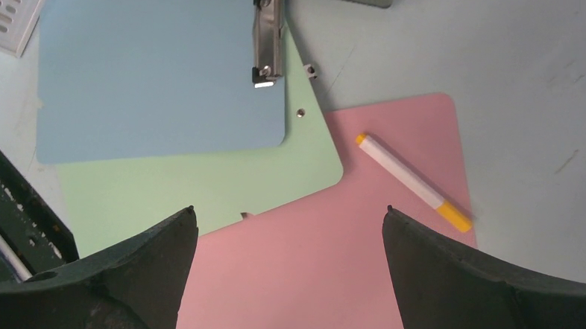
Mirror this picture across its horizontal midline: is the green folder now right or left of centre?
Left.
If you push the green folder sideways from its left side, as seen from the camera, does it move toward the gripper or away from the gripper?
Toward the gripper.
